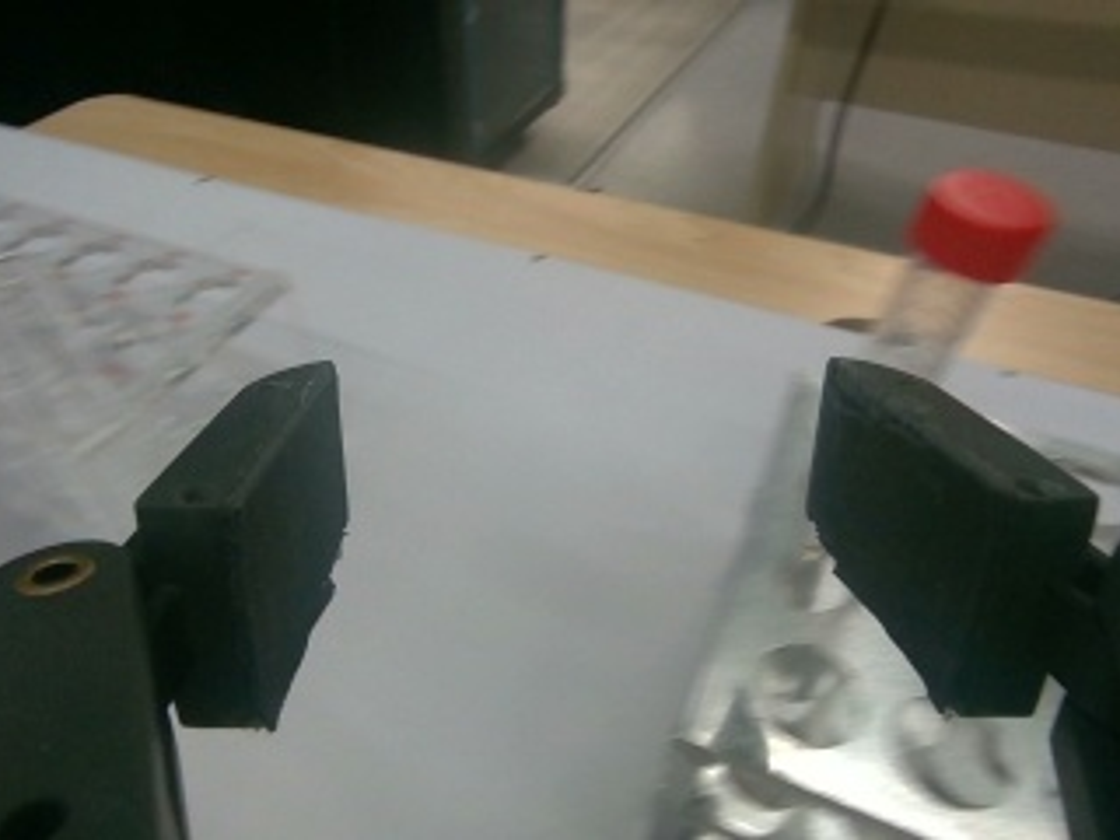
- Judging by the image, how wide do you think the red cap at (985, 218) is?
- 2.0 centimeters
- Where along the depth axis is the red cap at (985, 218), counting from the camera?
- I'd say 12.7 centimeters.
